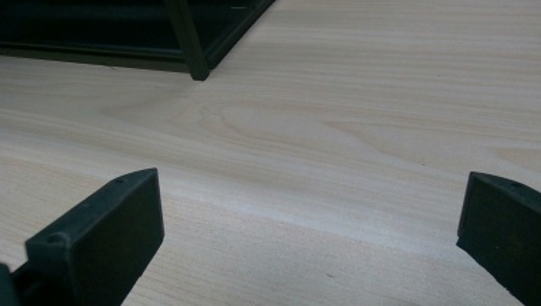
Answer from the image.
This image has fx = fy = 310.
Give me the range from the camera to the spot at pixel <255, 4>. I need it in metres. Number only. 0.387
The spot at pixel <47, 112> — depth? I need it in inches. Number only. 12.4
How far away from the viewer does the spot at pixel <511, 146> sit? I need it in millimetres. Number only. 204
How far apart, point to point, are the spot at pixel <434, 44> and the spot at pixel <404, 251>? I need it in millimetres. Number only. 230
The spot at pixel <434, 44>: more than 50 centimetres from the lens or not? No.
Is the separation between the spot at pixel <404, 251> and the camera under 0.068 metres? No.
